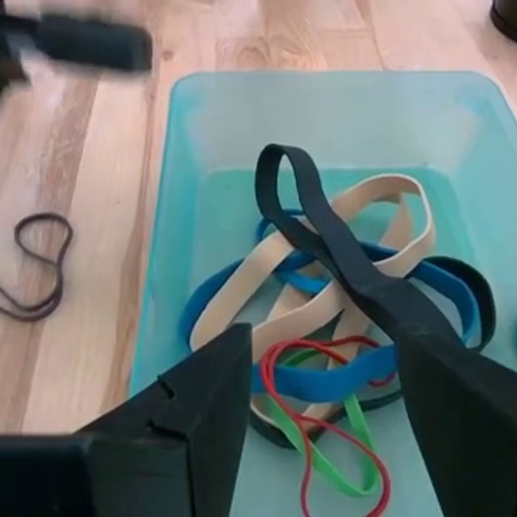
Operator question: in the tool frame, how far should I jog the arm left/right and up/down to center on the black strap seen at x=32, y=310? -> It's 142 millimeters to the left and 55 millimeters down.
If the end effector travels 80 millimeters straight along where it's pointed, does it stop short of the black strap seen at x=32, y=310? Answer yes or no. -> yes
